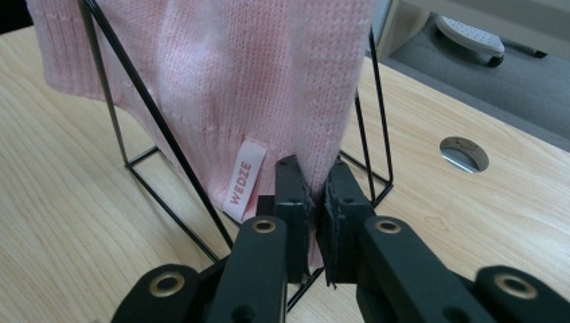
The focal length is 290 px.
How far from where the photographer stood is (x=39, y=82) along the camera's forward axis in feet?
1.11

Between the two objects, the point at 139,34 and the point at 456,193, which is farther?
the point at 456,193

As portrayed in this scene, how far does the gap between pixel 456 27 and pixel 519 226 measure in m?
1.62

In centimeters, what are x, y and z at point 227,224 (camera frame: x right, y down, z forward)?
(-4.6, 5.0, 23.8)

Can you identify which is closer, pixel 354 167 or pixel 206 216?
pixel 206 216

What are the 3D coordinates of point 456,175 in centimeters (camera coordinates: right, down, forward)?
(16.9, 1.3, 28.5)

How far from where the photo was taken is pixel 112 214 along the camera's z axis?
0.24 m

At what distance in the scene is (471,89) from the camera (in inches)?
53.28

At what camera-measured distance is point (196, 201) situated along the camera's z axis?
251 millimetres

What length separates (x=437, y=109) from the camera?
34.7cm

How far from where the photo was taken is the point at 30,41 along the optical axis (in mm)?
388

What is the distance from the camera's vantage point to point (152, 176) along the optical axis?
0.864ft

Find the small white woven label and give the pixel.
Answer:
(242, 178)

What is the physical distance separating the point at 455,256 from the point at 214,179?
201mm

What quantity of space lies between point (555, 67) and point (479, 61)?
397 millimetres

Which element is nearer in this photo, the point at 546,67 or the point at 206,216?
the point at 206,216

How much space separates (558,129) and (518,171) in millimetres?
1299

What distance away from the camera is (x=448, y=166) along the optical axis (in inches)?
11.50
